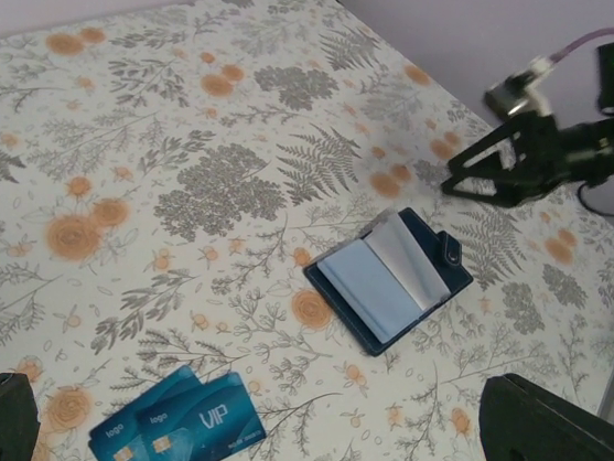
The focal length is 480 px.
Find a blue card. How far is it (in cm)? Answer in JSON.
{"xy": [201, 425], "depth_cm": 34.7}
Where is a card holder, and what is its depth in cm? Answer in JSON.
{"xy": [441, 246], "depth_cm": 49.9}
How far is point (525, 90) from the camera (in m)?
0.48
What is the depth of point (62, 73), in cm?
51.5
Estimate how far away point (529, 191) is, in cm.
49.2
